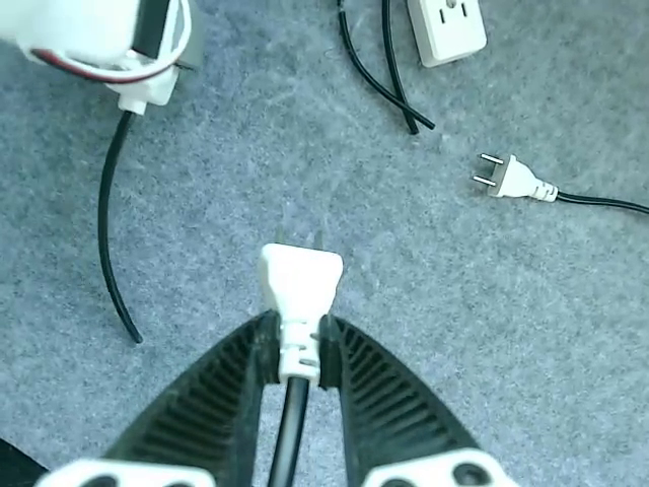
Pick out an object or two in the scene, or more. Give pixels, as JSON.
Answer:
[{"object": "plug", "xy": [300, 276]}]

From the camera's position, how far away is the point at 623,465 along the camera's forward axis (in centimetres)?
30.5

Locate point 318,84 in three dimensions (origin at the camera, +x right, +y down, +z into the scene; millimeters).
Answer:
(-8, -84, 242)

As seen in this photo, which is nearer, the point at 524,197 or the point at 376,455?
the point at 376,455

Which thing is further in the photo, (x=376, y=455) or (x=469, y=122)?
(x=469, y=122)

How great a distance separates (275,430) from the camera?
0.271 metres

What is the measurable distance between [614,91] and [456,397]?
0.201m

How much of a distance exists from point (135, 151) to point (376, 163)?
12.7 centimetres

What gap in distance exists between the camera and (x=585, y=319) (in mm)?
284

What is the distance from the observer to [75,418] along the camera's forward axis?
257 millimetres

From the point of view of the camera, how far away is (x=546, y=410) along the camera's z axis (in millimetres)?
292

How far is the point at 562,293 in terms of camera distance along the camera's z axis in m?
0.279

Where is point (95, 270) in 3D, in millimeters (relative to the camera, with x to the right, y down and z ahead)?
(-127, 14, 245)

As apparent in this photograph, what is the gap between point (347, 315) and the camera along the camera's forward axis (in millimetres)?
265

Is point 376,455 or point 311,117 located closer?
point 376,455

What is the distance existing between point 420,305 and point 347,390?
0.575ft

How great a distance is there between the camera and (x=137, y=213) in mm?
242

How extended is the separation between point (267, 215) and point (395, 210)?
0.072 m
